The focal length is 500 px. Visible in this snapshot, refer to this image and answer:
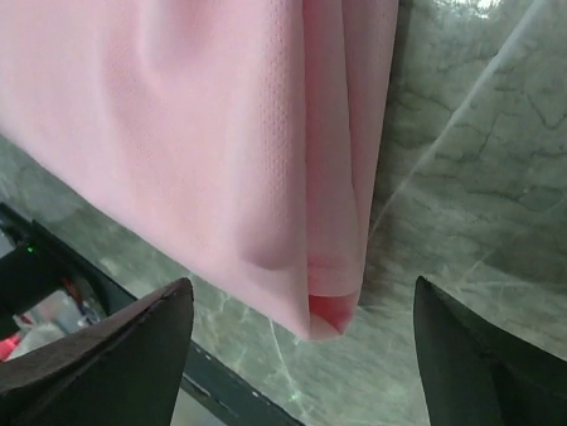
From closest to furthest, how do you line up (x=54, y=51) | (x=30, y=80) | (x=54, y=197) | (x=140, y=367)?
1. (x=140, y=367)
2. (x=54, y=51)
3. (x=30, y=80)
4. (x=54, y=197)

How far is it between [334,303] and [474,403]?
0.101m

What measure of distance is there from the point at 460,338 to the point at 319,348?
0.574ft

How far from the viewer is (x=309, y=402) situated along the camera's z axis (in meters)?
0.317

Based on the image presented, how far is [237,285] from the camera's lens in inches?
6.86

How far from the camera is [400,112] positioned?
0.462 ft

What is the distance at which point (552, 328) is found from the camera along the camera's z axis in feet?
0.479

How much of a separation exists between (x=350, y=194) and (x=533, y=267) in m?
0.058

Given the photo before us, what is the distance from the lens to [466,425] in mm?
90

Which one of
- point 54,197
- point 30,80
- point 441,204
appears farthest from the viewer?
point 54,197

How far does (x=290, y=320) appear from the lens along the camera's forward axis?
0.566 feet

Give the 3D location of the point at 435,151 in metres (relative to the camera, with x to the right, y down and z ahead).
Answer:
(0.044, -0.017, 0.140)

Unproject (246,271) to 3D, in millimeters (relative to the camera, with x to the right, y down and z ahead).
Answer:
(-12, 19, 163)

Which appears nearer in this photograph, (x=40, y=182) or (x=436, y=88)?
(x=436, y=88)

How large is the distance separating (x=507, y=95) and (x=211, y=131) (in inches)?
3.39

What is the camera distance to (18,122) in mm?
247

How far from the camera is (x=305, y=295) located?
165mm

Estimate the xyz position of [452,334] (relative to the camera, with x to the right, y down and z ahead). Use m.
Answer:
(0.035, 0.025, 0.099)

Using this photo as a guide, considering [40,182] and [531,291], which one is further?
[40,182]

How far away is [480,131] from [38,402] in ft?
0.371

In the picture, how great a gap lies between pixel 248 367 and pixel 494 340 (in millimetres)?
286

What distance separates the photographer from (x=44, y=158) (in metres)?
0.243

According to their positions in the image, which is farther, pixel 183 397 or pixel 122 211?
pixel 183 397
